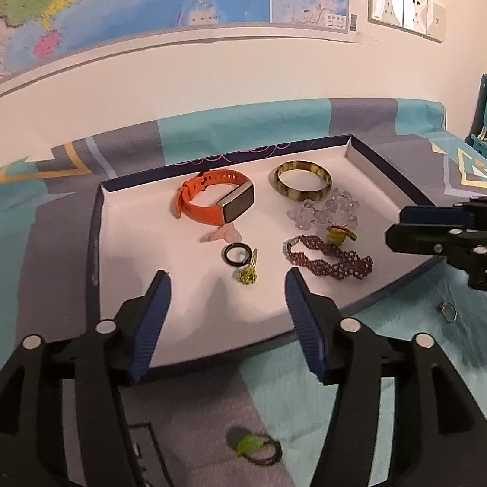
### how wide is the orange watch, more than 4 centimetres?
Yes.

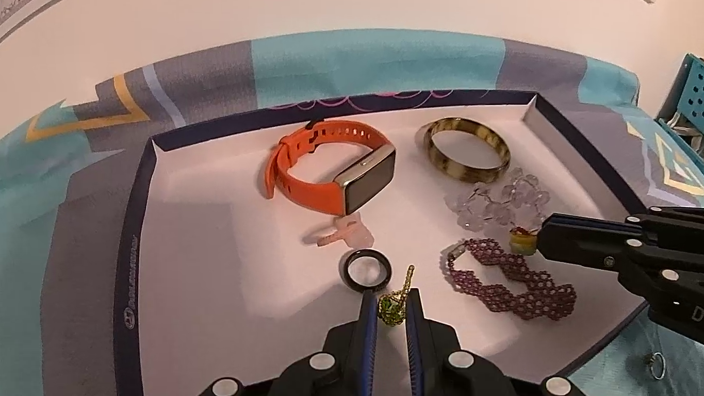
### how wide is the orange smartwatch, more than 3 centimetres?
Yes.

